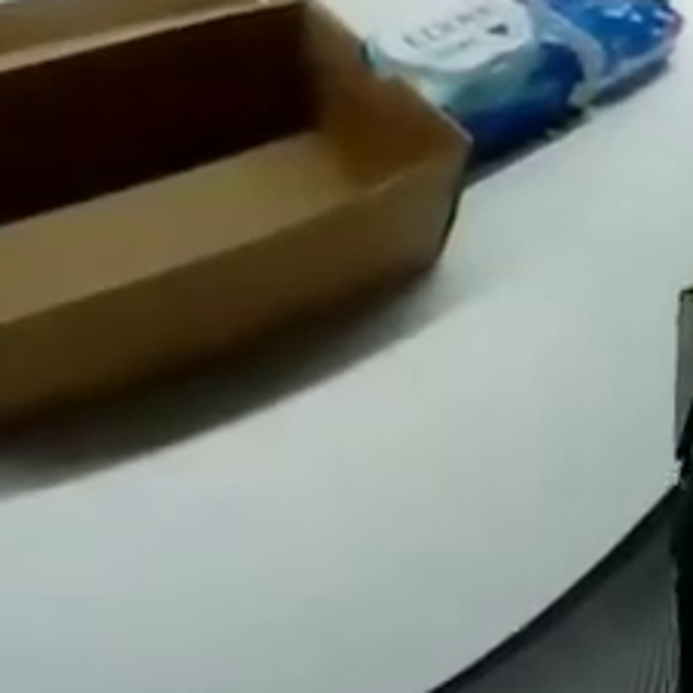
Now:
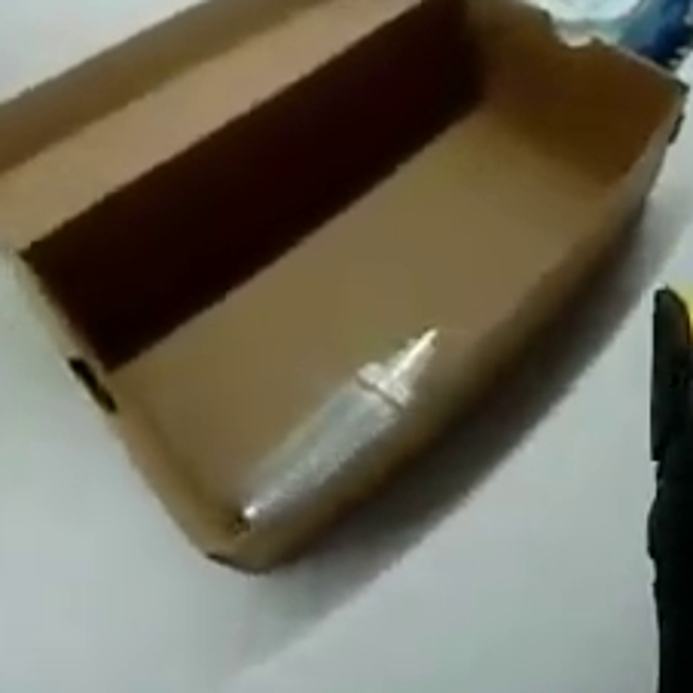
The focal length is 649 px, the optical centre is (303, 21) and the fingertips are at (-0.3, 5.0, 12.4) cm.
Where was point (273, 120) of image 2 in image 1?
[83, 76]
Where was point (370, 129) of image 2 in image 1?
[184, 116]
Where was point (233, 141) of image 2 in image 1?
[45, 83]
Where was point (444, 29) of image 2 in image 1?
[279, 45]
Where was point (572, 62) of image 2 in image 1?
[378, 97]
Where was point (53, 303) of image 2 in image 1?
out of view
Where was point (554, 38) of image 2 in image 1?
[367, 70]
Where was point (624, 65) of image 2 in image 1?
[416, 106]
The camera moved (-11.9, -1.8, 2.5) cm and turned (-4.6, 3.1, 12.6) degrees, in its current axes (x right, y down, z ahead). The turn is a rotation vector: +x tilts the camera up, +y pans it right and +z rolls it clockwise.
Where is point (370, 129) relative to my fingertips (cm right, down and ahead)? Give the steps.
Match in image 1: (184, 116)
Lens distortion: small
Without the rotation = (184, 116) rotated by (4.6, -3.1, -12.6) degrees = (167, 92)
Parallax in x = 167 - 370 = -203 px
Pixels from centre = 167 - 303 = -136 px
Depth = (focal length * move right - pixels from centre * move ahead) / parallax = (649 * (-11.9) - (-136) * 2.5) / (-203) = (-7723.1 - (-340)) / (-203) = -7383.1 / (-203) = 36.4 cm
Right of the camera = (x - centre x) * depth / focal length = (370 - 303) * 36.4 / 649 = 3.8 cm
Down from the camera = (y - centre y) * depth / focal length = (129 - 21) * 36.4 / 649 = 6.1 cm
From the fingertips = (right, down, depth) - fingertips = (3.8, 6.1, 36.4) - (-0.3, 5.0, 12.4) = (4.1, 1.1, 24.0) cm
Between the fingers? no
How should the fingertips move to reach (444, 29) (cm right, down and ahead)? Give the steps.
Match in image 1: (279, 45)
Lens distortion: small
Without the rotation = (279, 45) rotated by (4.6, -3.1, -12.6) degrees = (244, 2)
Parallax in x = 244 - 444 = -200 px
Pixels from centre = 244 - 303 = -59 px
Depth = (focal length * move right - pixels from centre * move ahead) / parallax = (649 * (-11.9) - (-59) * 2.5) / (-200) = (-7723.1 - (-147.5)) / (-200) = -7575.6 / (-200) = 37.9 cm
Right of the camera = (x - centre x) * depth / focal length = (444 - 303) * 37.9 / 649 = 8.2 cm
Down from the camera = (y - centre y) * depth / focal length = (29 - 21) * 37.9 / 649 = 0.5 cm
From the fingertips = (right, down, depth) - fingertips = (8.2, 0.5, 37.9) - (-0.3, 5.0, 12.4) = (8.5, -4.5, 25.5) cm
Between the fingers? no
